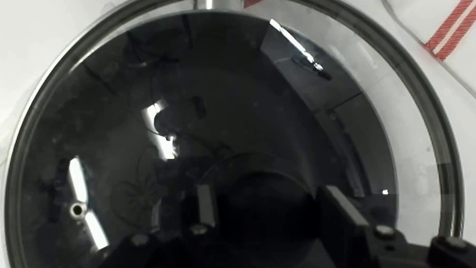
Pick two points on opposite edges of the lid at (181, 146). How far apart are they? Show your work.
Actual size: about 24.1 cm
Edges: (7, 168), (444, 113)
Size in the image = sqrt((444 - 7)^2 + (168 - 113)^2) = 440 px
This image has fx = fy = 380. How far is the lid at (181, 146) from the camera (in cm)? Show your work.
Distance from the camera = focal length * actual size / size in the image = 380 * 24.1 / 440 = 20.8 cm
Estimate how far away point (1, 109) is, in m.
0.325
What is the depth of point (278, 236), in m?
0.157
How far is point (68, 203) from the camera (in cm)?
21.0
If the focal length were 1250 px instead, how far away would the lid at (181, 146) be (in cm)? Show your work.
Distance from the camera = focal length * actual size / size in the image = 1250 * 24.1 / 440 = 68.5 cm
